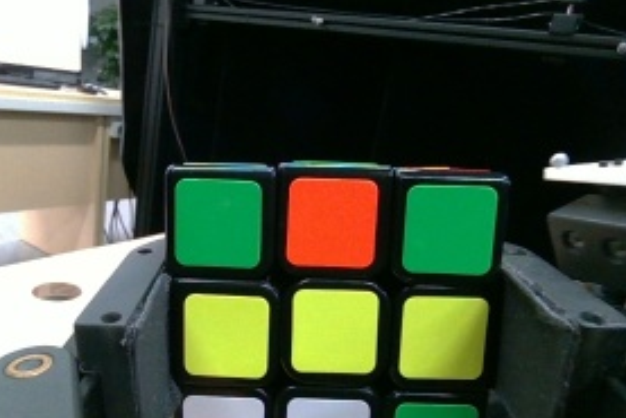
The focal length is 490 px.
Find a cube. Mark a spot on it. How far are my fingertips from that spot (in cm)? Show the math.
Where the fingertips would meet: pixel (316, 296), depth ≈ 11.4 cm
Cube: pixel (220, 193), depth ≈ 9.1 cm
Forward = object depth − fingertip depth = 9.1 − 11.4 = -2.3 cm
Right of the fingertips ≈ -2.0 cm
Down from the fingertips ≈ -2.1 cm
Straight-line distance = √(forward² + right² + down²) = √((-2.3)² + (-2.0)² + (-2.1)²) = 3.7 cm
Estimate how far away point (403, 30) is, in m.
1.129
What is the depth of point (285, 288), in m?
0.093
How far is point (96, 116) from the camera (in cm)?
184.8
